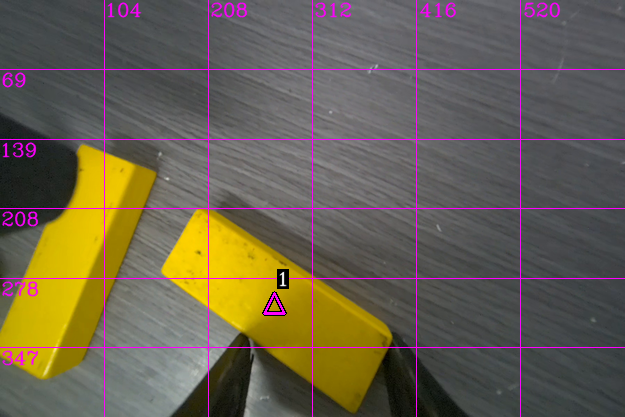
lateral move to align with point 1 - 2 cm to the left
